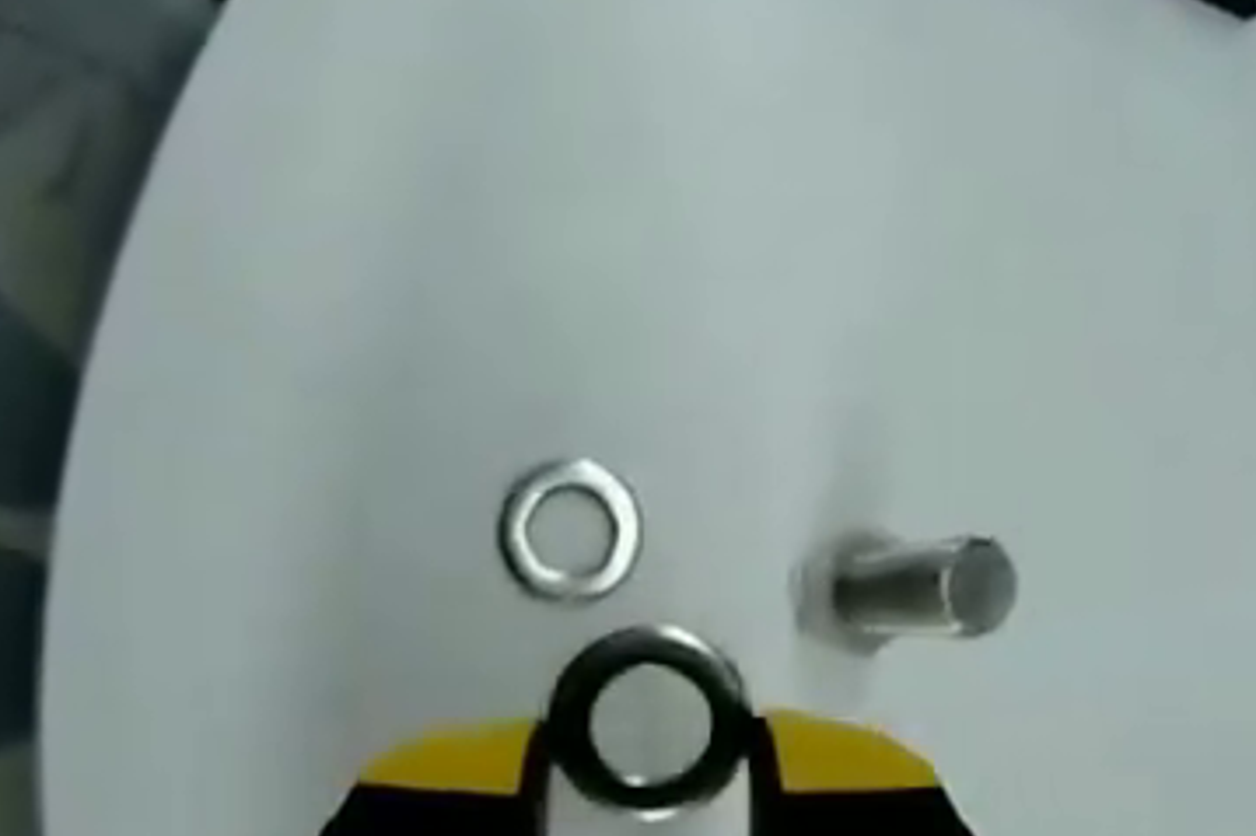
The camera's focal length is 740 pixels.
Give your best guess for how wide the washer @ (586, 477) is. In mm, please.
~34 millimeters
